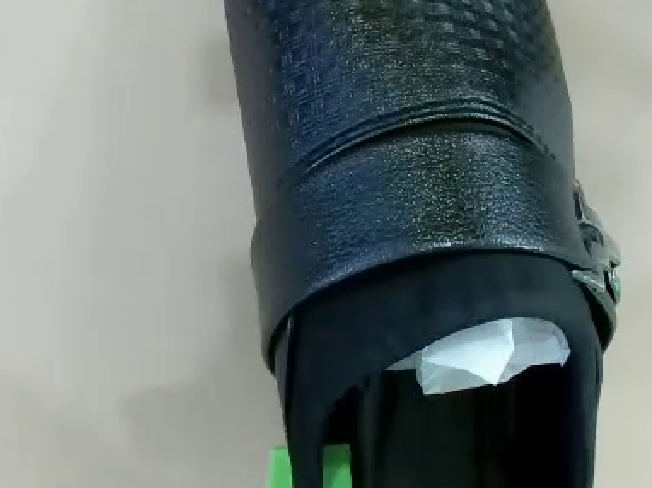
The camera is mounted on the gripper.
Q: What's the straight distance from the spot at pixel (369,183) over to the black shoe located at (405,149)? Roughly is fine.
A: 0.01 meters or so.
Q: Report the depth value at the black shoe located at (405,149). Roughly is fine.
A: Approximately 0.11 meters.
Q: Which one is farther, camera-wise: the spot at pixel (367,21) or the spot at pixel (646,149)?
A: My answer is the spot at pixel (646,149).
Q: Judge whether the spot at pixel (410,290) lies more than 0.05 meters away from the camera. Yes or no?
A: yes
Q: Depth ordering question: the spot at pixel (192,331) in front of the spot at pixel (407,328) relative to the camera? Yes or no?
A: no
